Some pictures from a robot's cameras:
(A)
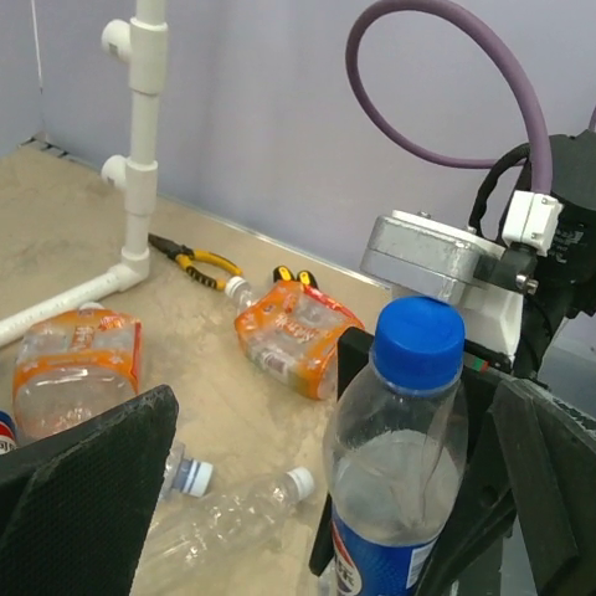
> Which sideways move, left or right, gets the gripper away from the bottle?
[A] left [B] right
A
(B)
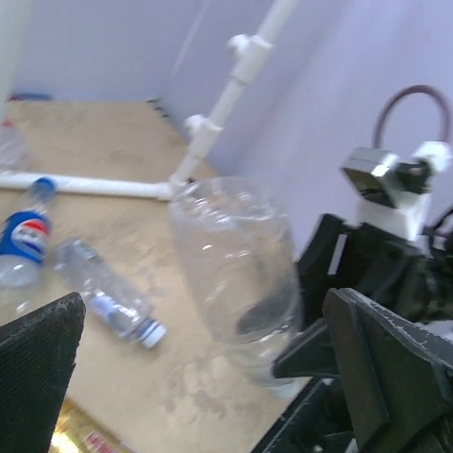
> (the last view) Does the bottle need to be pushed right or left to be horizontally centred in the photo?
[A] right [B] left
A
